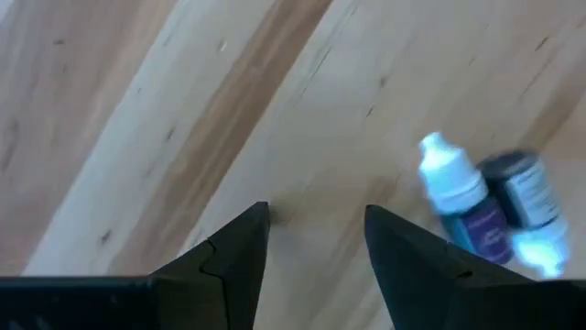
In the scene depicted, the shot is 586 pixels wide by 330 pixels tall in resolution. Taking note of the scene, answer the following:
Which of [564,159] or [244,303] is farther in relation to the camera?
[564,159]

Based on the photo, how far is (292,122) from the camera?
0.106m

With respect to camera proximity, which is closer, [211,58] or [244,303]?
[244,303]

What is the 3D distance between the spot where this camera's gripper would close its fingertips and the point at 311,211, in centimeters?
0.5

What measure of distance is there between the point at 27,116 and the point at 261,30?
0.084 meters

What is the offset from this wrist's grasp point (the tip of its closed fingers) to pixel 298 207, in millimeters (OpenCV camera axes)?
(-9, -4, 1)

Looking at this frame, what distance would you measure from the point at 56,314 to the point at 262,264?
0.204 ft

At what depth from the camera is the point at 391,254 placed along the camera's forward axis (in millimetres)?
84

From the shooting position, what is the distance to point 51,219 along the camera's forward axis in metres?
0.103

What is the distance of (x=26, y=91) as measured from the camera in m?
0.098

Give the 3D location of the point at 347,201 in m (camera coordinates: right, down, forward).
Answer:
(0.020, 0.013, 0.111)

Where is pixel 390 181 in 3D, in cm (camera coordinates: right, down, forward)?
(3.6, 0.5, 11.2)

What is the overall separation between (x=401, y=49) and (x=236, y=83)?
6.1 cm

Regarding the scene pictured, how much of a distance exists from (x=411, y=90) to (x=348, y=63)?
0.026m

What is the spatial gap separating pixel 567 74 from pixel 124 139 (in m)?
0.166

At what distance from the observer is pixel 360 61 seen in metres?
0.106

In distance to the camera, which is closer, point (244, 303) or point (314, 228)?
point (244, 303)

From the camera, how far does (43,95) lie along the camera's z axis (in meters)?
0.098

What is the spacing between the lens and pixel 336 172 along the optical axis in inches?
4.33

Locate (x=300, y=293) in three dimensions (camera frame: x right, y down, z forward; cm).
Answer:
(0.2, 4.9, 11.4)

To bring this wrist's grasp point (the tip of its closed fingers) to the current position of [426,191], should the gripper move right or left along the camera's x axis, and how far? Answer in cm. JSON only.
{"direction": "right", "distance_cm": 4.0}

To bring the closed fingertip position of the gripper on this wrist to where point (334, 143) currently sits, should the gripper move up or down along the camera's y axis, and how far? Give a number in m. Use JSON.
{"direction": "up", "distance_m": 0.028}

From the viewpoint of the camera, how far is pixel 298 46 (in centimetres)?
10.4

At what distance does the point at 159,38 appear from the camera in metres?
0.100

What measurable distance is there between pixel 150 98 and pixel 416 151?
9.8 cm
